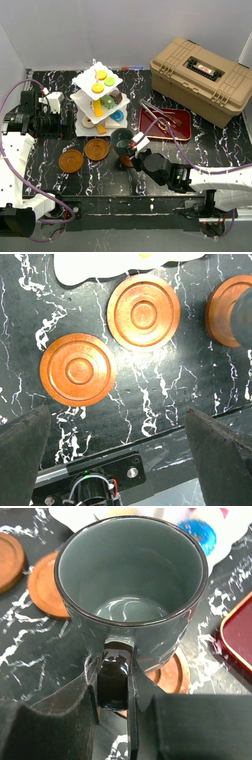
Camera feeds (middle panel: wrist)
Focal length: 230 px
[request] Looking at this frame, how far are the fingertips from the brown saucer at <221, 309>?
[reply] My estimate: 0.284 meters.
